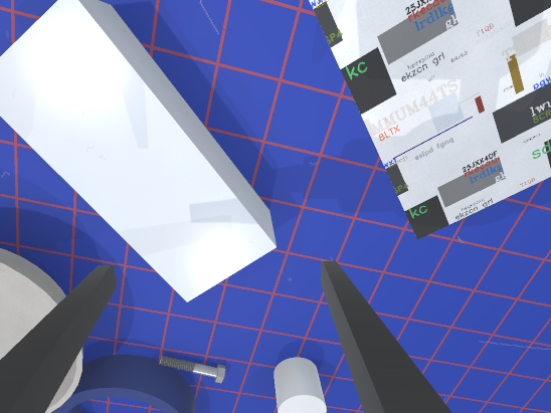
Question: the bolt less than 40 centimeters from the end effector fingertips
Answer: yes

Question: Nearest to the fingers out of the block and the cylinder?
Answer: the block

Question: Is the roll of tape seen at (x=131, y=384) to the gripper's left or to its right?
Answer: left

Question: What's the sideways correction so the jaws line up with pixel (x=312, y=71)? In centimetres, please.
Answer: right by 3.9 centimeters

Question: Along the approach direction, how far is the roll of tape past the fingertips? In centimetres, please.
Answer: 6.3 centimeters

Question: Would a 5 centimeters advance of the TCP along its approach vector fall short of pixel (x=312, y=71)?
Answer: yes

